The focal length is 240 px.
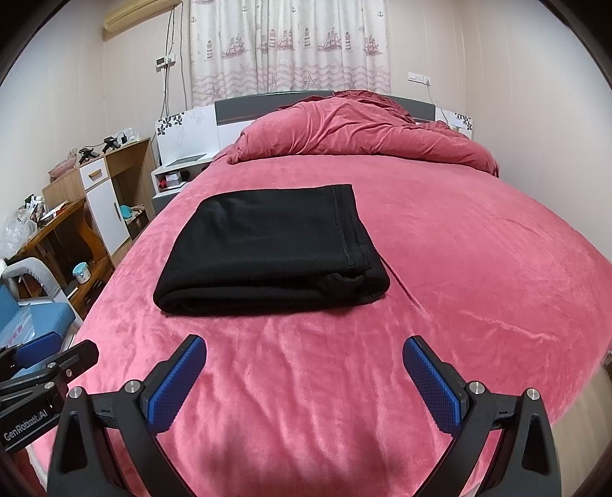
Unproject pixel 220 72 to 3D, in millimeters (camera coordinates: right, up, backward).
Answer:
(-645, 1515, -1272)

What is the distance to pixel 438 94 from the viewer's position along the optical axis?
1.459 meters

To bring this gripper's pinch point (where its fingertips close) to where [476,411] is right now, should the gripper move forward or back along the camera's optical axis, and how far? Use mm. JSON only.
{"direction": "back", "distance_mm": 78}

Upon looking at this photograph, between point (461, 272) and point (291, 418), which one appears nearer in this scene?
point (291, 418)

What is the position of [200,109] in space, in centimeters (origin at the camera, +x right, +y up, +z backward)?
(-80.2, 123.2, -140.4)

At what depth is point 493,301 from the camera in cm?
27.7

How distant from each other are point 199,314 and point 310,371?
169 millimetres

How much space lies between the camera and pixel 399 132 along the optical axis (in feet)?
3.336

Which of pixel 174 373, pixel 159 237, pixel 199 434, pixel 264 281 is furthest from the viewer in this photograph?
pixel 159 237

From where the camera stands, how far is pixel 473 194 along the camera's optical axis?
65.6cm

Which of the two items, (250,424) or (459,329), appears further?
(459,329)

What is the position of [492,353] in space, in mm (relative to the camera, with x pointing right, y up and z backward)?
(236, -106, -211)

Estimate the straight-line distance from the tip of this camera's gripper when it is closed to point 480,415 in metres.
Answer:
0.099

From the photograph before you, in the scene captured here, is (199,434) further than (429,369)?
Yes

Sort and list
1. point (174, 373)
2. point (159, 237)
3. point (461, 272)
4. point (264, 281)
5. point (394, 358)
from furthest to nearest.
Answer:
1. point (159, 237)
2. point (461, 272)
3. point (264, 281)
4. point (394, 358)
5. point (174, 373)

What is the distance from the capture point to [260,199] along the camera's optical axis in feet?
1.197

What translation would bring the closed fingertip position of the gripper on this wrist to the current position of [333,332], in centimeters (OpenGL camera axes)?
(3.3, -3.7, -13.6)

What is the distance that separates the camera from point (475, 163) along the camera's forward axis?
1025 millimetres

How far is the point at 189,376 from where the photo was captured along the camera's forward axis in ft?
0.288

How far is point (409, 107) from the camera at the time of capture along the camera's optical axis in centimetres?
149.9

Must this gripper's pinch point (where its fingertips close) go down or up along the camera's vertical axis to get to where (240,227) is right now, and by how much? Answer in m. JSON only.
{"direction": "up", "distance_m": 0.096}

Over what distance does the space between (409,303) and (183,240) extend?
0.337 meters

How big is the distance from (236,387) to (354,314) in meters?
0.162

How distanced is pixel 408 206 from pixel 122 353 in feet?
2.138

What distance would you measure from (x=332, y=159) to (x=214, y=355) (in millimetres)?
935

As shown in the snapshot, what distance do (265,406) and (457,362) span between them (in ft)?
0.709

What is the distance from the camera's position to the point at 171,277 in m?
0.276
